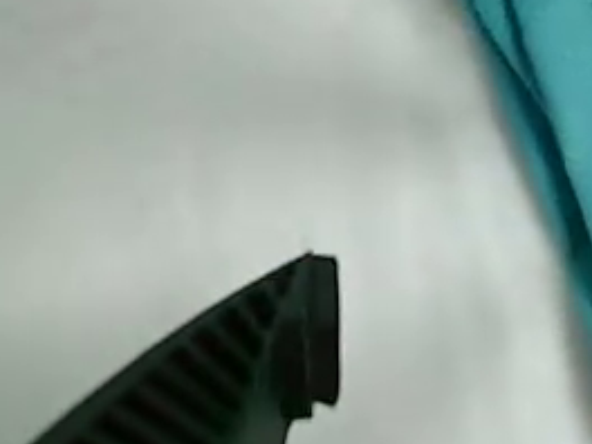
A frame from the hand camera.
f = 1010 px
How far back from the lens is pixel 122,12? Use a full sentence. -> In camera coordinates, pixel 122,12 has a depth of 0.156 metres.
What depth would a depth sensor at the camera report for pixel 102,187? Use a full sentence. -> From where the picture was taken, pixel 102,187 is about 0.170 metres away.
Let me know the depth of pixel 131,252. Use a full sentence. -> The scene depth at pixel 131,252 is 0.174 metres.
